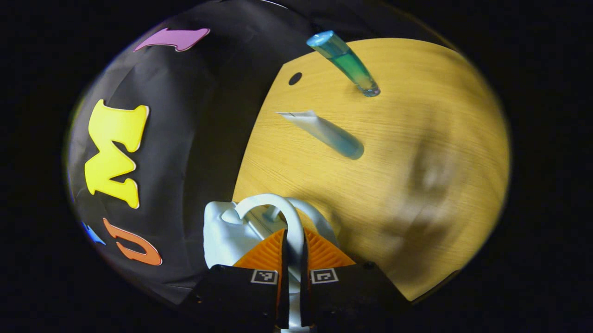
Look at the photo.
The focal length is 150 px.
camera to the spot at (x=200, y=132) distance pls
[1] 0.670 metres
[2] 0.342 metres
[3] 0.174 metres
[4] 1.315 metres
2
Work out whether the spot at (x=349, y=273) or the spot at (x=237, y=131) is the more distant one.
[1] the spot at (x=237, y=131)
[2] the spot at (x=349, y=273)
1
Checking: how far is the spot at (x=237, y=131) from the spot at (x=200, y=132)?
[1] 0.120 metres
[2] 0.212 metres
1
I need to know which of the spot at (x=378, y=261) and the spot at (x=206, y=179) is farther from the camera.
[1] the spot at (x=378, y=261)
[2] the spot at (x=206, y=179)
2
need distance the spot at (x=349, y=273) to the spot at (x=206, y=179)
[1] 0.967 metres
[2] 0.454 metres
2
